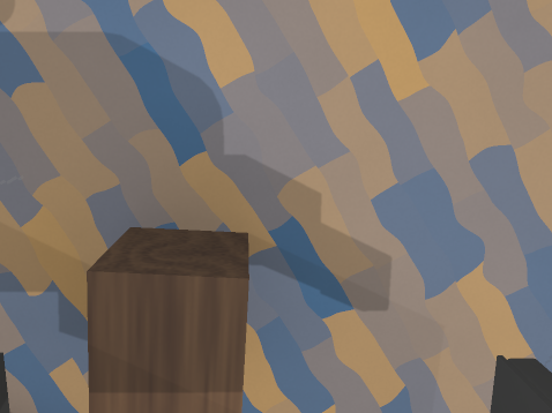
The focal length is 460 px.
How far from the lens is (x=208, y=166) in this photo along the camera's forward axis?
117 mm

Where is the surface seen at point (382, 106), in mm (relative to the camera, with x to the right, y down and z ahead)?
(27, -25, 116)

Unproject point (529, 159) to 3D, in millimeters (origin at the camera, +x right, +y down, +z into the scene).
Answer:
(65, -12, 122)

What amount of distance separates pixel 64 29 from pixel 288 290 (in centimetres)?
8.7

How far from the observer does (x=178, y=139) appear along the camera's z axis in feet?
0.377

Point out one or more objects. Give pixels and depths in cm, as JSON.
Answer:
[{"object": "block", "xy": [168, 337], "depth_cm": 9.0}]

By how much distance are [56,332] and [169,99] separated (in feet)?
0.232

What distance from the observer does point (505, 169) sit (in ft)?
0.400

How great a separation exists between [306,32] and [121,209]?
0.211 feet

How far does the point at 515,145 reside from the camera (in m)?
0.121

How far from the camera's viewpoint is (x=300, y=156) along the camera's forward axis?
0.386 ft

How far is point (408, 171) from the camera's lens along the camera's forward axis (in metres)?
0.120

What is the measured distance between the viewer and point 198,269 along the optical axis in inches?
3.59

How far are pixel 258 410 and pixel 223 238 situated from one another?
54mm

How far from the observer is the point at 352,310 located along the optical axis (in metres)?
0.127
